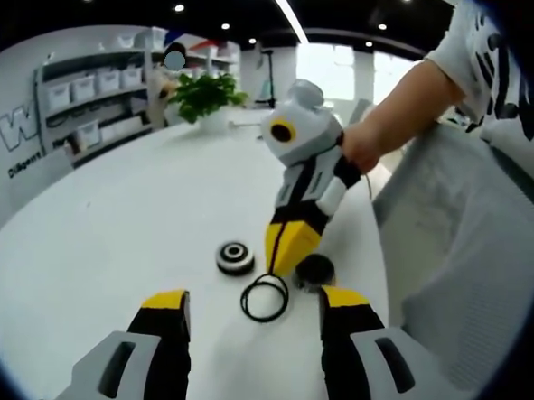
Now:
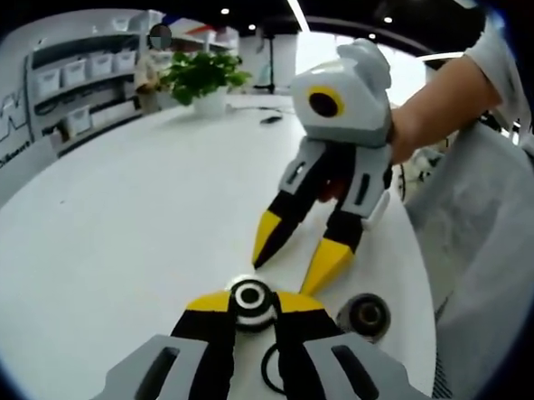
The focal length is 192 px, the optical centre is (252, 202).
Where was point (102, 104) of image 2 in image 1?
[110, 118]
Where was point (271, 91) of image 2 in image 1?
[272, 105]
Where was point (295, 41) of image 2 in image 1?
[294, 54]
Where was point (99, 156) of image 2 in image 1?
[117, 168]
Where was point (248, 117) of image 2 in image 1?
[248, 134]
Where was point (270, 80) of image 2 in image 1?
[271, 95]
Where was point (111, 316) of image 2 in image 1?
[139, 275]
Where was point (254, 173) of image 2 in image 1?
[247, 181]
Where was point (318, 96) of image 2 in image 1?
[277, 127]
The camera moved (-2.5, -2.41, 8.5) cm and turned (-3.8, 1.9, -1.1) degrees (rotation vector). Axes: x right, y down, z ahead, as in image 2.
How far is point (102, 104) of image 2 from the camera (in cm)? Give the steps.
Same point in image 1: (110, 118)
Lens distortion: too large to triangulate
Estimated depth ≈ 165.6 cm
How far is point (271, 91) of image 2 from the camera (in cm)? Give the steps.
Same point in image 1: (272, 105)
Lens distortion: too large to triangulate
Estimated depth ≈ 185.7 cm
